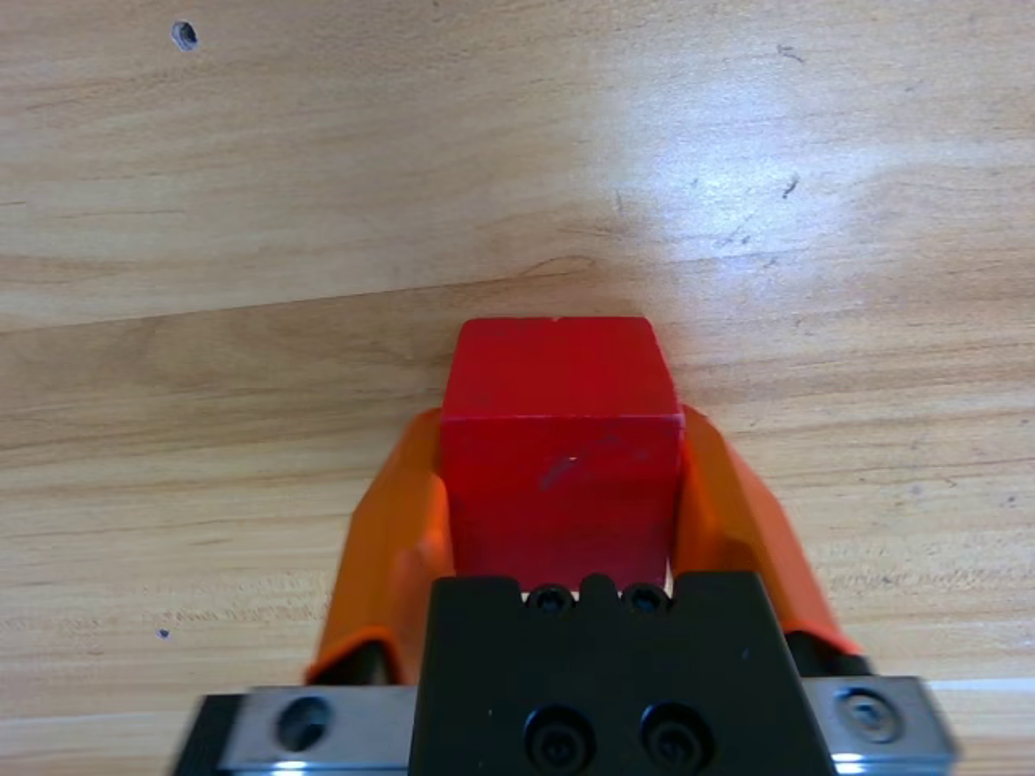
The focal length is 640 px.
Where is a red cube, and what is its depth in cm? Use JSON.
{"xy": [557, 445], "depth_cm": 10.5}
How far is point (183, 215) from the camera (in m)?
0.130
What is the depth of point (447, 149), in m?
0.122
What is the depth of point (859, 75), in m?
0.112
